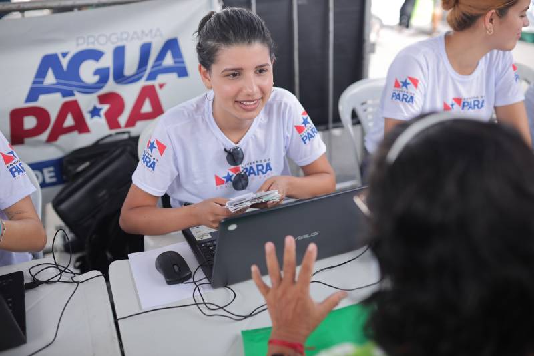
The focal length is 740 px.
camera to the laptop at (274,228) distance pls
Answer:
The distance from the camera to the laptop at (274,228) is 1545 mm.
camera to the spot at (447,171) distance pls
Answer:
The distance from the camera to the spot at (447,171) is 1034 mm.
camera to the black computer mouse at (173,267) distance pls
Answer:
The distance from the camera to the black computer mouse at (173,267) is 1657 mm.
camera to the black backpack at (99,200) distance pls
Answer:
The distance from the camera to the black backpack at (99,200) is 2467 mm.
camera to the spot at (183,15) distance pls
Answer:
The distance from the camera to the spot at (183,15) is 2730 mm.
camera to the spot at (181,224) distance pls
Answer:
The distance from the camera to the spot at (181,224) is 1837 mm.
